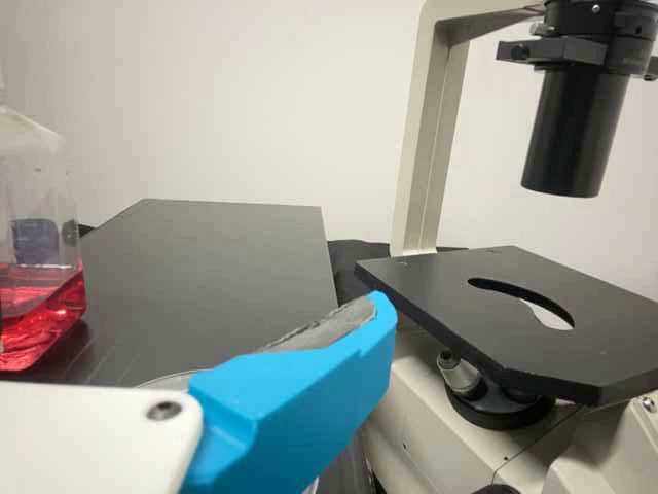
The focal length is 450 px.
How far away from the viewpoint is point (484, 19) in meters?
0.332

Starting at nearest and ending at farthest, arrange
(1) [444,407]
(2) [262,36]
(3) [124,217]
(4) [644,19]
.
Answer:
(4) [644,19] < (1) [444,407] < (3) [124,217] < (2) [262,36]

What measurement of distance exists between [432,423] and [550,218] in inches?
32.93

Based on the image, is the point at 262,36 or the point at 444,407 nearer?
the point at 444,407

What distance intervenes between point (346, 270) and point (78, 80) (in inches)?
27.81

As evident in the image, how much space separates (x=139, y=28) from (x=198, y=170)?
308mm

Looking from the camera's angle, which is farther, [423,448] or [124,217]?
[124,217]

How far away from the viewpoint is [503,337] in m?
0.268

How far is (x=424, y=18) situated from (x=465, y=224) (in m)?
0.735

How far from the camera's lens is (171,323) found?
12.03 inches

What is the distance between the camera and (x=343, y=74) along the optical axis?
99.1 centimetres

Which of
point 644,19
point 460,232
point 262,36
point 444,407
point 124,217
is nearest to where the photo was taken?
point 644,19

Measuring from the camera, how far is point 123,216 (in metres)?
0.549

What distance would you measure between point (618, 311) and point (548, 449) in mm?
107

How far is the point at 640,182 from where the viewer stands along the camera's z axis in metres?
0.900

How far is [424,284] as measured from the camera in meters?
0.335

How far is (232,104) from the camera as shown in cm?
99.6

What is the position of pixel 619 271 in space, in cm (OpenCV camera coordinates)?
(62.6, 5.5, 98.0)

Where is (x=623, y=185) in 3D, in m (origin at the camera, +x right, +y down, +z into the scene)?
(0.600, -0.123, 0.925)

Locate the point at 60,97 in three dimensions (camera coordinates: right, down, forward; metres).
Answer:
(-0.580, -0.320, 0.975)

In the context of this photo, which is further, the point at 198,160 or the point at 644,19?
the point at 198,160

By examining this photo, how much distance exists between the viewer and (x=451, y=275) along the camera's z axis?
35.8cm

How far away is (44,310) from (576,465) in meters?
0.315
